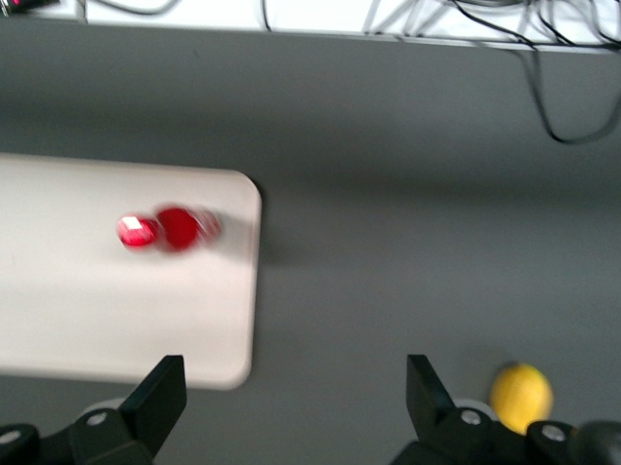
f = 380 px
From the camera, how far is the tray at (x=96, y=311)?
19 in
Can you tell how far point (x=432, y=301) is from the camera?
19 in
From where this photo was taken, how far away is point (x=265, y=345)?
19 in
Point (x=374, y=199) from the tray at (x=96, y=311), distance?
15 in
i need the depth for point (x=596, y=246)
19 in
